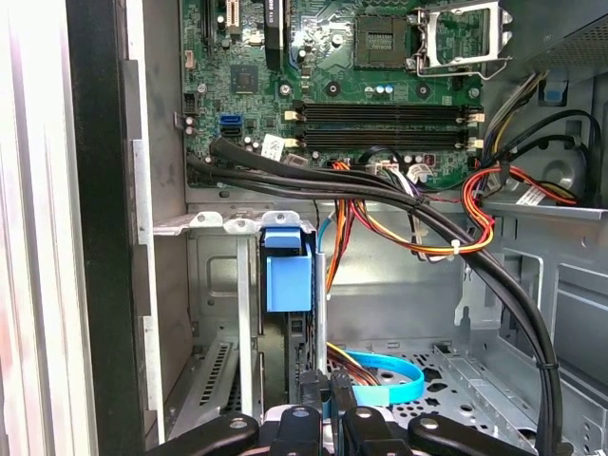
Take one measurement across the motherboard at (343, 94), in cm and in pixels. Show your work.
Real size ≈ 24.0 cm
Edges: (183, 94), (480, 94)
Size in the image = 480 - 183 = 297 px
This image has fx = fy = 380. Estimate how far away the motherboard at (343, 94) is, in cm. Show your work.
Distance = focal length × real size / size in the image = 380 × 24.0 / 297 = 30.7 cm
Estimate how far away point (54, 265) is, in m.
0.33
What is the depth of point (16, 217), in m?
0.32
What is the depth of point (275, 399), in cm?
18.9
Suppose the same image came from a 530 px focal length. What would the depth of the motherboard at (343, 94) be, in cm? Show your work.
Distance = focal length × real size / size in the image = 530 × 24.0 / 297 = 42.8 cm
